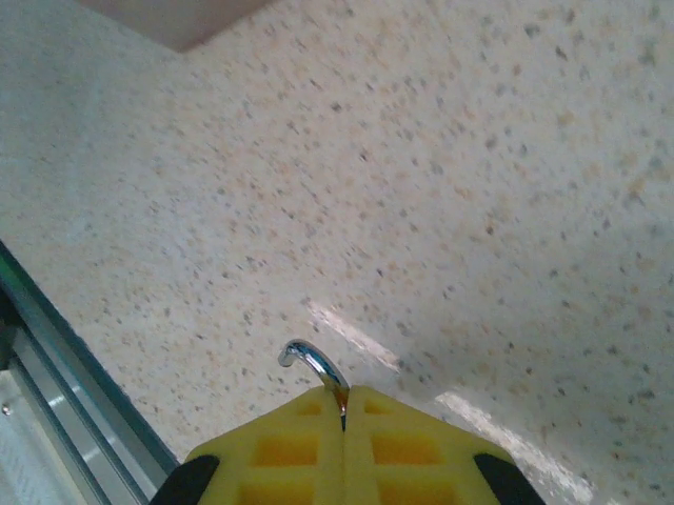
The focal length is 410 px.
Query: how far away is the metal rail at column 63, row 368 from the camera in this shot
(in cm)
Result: Its depth is about 28.2 cm.
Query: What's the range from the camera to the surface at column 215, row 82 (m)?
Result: Its depth is about 0.201 m.
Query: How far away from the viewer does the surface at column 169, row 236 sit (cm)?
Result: It's 21.9 cm away.
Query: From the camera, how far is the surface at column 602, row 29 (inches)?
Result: Close to 4.4 in.
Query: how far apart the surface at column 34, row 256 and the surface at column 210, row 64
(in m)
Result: The distance is about 0.224 m.
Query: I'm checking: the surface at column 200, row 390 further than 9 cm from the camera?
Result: Yes.
